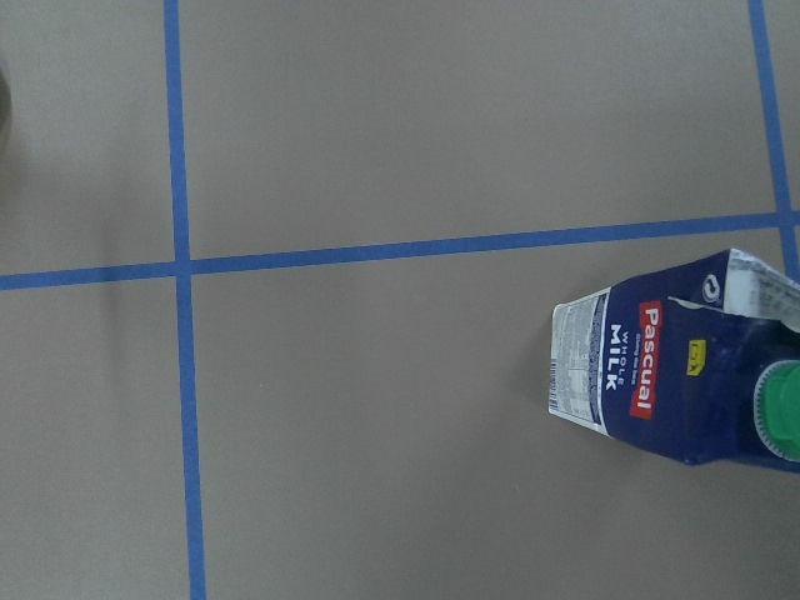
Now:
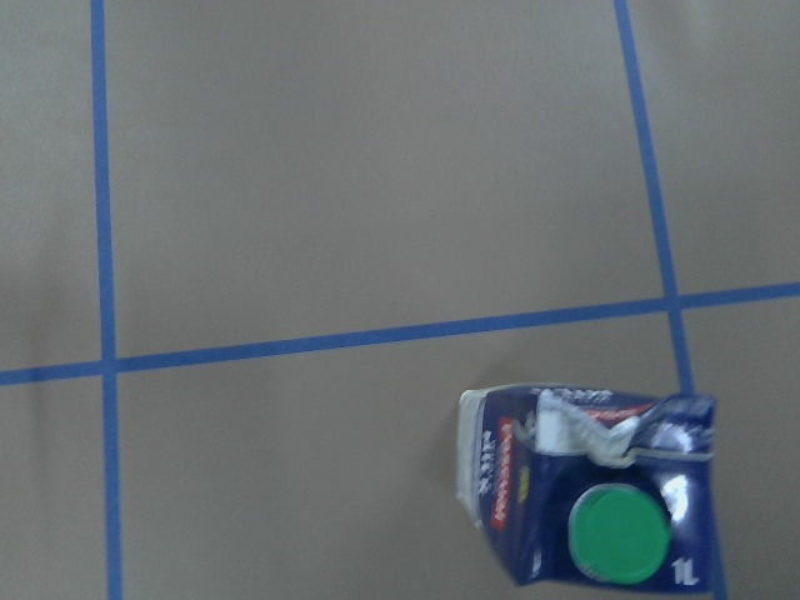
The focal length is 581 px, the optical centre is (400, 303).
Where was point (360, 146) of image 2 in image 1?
[450, 41]
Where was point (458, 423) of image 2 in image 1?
[549, 338]
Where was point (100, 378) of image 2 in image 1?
[174, 279]
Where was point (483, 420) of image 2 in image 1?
[606, 315]
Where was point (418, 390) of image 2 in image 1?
[507, 303]
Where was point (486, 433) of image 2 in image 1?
[614, 326]
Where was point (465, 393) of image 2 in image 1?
[558, 306]
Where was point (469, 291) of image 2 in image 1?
[565, 200]
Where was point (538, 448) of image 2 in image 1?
[728, 309]
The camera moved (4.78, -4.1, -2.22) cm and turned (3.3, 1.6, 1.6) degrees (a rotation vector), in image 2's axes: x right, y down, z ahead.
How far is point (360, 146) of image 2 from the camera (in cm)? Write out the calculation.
Match in image 1: (450, 41)
Lens distortion: small
Without the rotation = (450, 41) rotated by (-3.3, -1.6, -1.6) degrees = (426, 80)
Shift in x = 426 − 360 = 66 px
Pixels from centre = 426 − 400 = 26 px
Depth = (focal length × move right − pixels from centre × move ahead) ÷ shift = (581 × 4.78 − 26 × (-2.22)) ÷ 66 = (2777.18 − (-57.72)) ÷ 66 = 2834.9 ÷ 66 = 43.0 cm
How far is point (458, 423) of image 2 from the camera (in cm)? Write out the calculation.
Match in image 1: (549, 338)
Lens distortion: small
Without the rotation = (549, 338) rotated by (-3.3, -1.6, -1.6) degrees = (534, 367)
Shift in x = 534 − 458 = 76 px
Pixels from centre = 534 − 400 = 134 px
Depth = (focal length × move right − pixels from centre × move ahead) ÷ shift = (581 × 4.78 − 134 × (-2.22)) ÷ 76 = (2777.18 − (-297.48)) ÷ 76 = 3074.66 ÷ 76 = 40.5 cm
